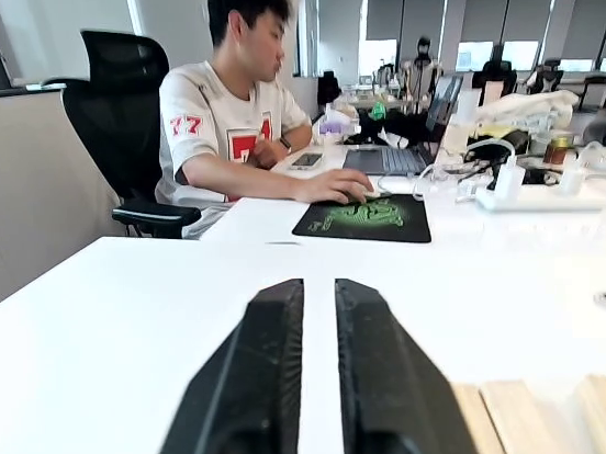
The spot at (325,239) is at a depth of 56.5 centimeters.
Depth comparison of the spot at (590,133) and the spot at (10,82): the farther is the spot at (10,82).
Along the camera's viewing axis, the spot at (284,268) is 47.8 centimeters out.
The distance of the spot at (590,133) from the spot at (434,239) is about 93.7 centimeters.
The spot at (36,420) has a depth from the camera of 25.8 centimeters.
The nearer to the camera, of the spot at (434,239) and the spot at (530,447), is the spot at (530,447).
